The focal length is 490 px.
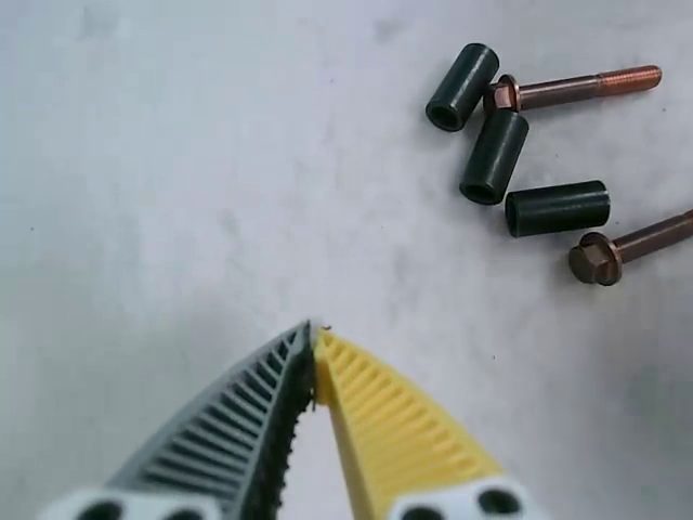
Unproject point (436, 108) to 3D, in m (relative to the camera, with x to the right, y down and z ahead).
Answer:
(0.038, -0.055, 0.187)

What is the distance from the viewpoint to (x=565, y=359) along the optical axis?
0.168m

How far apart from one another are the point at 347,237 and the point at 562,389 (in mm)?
90

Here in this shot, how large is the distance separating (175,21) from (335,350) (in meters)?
0.171

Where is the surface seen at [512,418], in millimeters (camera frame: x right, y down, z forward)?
(58, 55, 163)

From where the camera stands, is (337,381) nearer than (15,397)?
Yes

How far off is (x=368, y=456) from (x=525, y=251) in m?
0.116

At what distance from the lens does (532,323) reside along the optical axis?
17.2 cm

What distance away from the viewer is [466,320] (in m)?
0.173

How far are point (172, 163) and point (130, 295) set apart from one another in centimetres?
5.5

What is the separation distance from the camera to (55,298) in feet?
0.605

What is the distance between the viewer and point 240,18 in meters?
0.213

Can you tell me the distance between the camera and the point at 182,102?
0.669ft

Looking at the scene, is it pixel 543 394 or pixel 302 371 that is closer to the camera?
pixel 302 371

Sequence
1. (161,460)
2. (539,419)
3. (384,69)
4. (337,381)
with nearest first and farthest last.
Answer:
(161,460) < (337,381) < (539,419) < (384,69)

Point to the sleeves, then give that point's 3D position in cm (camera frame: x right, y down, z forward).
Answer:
(495,157), at (5.6, -3.4, 17.5)

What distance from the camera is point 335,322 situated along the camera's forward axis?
0.176 meters

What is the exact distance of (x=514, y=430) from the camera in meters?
0.162
